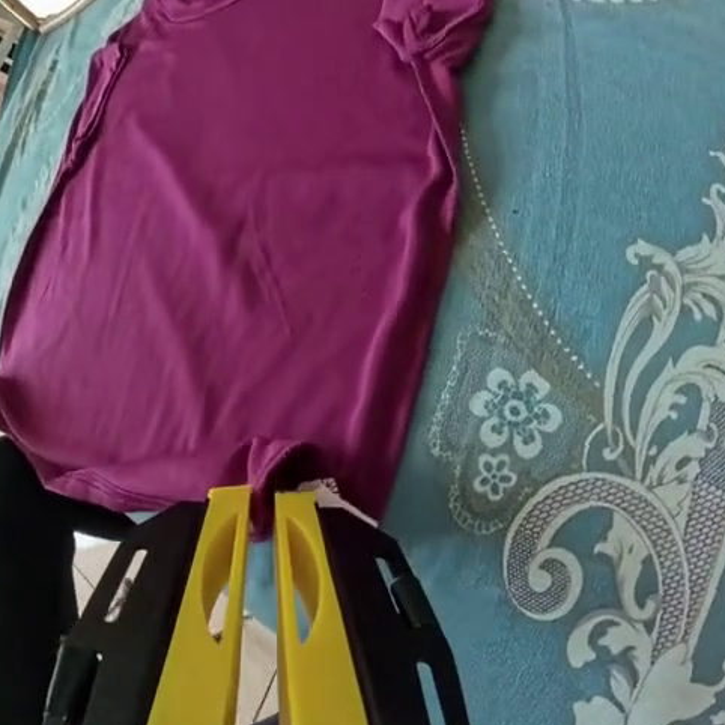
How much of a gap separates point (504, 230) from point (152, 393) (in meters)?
0.267

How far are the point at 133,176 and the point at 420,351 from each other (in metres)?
0.361

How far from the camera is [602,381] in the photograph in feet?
0.622

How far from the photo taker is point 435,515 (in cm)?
20.2

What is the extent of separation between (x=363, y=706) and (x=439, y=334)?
0.629 ft

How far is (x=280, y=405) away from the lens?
25.4 cm

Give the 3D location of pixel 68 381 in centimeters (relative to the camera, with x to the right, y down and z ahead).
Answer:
(-29.2, 0.1, 36.1)

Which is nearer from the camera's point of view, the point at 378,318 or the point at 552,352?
the point at 552,352

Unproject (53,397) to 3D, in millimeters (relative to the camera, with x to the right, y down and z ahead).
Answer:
(-317, 17, 363)

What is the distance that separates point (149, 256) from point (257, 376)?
7.02 inches

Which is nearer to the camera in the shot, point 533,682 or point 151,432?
point 533,682

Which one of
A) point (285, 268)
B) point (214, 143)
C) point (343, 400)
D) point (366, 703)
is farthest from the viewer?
point (214, 143)

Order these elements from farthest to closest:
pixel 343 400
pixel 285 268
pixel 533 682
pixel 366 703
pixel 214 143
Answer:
pixel 214 143
pixel 285 268
pixel 343 400
pixel 533 682
pixel 366 703

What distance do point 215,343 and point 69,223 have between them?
335 millimetres

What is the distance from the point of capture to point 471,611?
7.08 inches

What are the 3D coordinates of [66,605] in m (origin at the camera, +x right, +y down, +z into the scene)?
(-0.371, 0.288, 0.375)

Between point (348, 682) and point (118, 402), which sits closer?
point (348, 682)

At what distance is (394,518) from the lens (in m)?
0.210

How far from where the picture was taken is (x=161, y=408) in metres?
0.297

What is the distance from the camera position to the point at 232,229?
0.307m

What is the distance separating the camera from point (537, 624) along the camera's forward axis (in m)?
0.166

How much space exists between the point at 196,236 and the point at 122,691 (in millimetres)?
330

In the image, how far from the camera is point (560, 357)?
0.659 feet
